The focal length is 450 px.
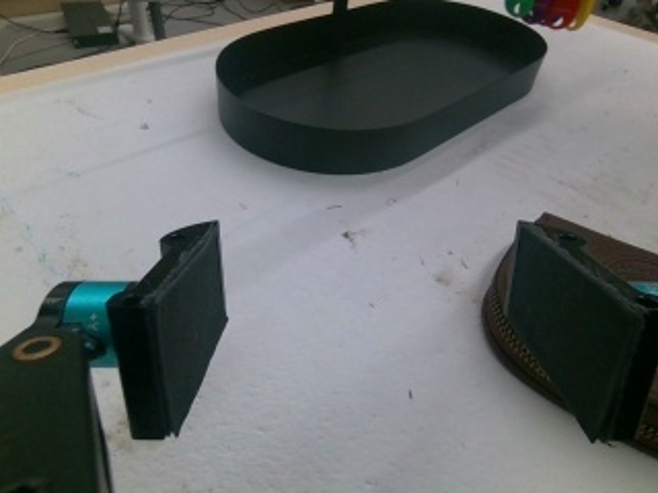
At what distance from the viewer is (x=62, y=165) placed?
0.819ft

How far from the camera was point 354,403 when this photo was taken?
0.163m

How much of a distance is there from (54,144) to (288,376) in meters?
0.207

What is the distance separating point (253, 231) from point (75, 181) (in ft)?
0.344

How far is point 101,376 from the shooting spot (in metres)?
0.162

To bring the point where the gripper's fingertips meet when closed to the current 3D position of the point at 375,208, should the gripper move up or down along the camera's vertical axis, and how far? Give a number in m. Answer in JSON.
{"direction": "up", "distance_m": 0.028}

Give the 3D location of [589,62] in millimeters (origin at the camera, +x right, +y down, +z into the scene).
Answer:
(250, -177, 426)

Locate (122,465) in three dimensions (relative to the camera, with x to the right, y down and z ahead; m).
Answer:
(-0.066, 0.070, 0.141)

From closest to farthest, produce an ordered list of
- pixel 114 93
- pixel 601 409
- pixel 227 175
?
pixel 601 409 → pixel 227 175 → pixel 114 93

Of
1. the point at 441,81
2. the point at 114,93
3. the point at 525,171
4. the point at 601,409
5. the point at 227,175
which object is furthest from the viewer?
the point at 441,81

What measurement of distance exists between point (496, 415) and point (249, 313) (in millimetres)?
104

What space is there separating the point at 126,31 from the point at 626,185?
6.771 ft

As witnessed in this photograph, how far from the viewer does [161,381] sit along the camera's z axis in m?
0.074

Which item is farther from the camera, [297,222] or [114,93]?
[114,93]

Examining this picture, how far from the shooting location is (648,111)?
1.177 feet

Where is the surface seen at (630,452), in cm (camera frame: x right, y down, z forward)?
(10.7, 7.4, 15.8)

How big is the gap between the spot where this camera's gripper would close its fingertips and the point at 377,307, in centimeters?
8.5

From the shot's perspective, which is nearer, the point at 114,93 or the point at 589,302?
the point at 589,302

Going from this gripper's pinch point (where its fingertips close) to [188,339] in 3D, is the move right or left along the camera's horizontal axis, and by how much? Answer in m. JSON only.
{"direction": "left", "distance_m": 0.035}

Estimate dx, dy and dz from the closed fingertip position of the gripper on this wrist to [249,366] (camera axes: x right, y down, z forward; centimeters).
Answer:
(-3.9, 3.8, 5.7)

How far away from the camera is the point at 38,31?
6.092ft

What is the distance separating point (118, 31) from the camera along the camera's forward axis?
1847 millimetres

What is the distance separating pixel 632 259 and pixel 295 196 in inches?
6.63

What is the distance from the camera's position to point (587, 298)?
3.16 inches

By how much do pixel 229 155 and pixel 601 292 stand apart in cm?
22.9

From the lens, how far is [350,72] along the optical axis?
363 millimetres

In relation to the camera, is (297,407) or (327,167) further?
(327,167)
